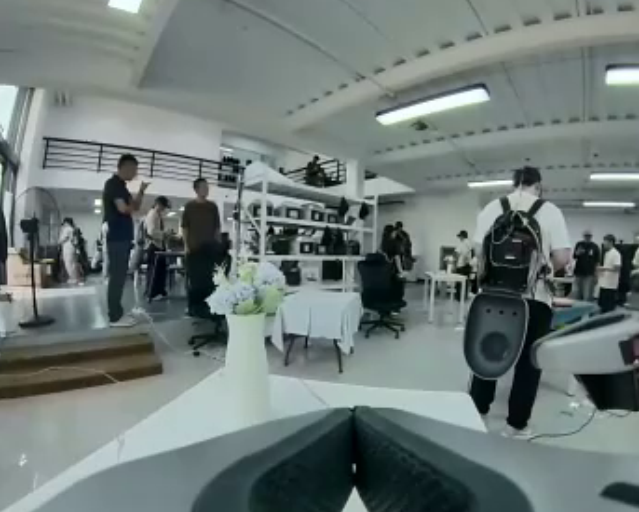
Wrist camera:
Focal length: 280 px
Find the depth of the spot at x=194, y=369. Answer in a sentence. Its depth is about 2.37 metres.
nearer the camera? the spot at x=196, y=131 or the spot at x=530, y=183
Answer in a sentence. Pretty sure it's the spot at x=530, y=183.
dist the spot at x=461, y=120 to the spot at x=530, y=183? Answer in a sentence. I get 2.52 metres.
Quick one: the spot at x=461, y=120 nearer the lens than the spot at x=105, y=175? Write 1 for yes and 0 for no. 1
